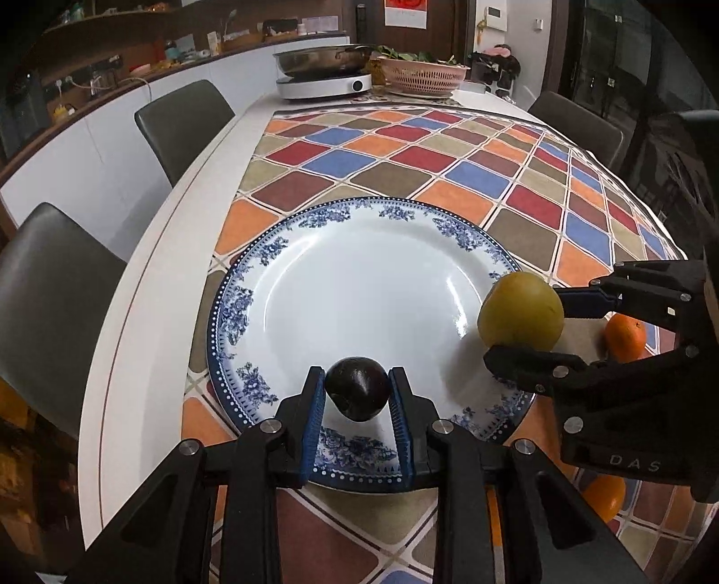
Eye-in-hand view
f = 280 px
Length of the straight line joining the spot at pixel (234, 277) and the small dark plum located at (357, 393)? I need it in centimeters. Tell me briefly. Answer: roughly 12.8 cm
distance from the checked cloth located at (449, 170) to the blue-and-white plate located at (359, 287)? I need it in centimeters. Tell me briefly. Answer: Straight line: 21.0 cm.
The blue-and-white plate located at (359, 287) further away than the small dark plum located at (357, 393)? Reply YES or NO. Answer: YES.
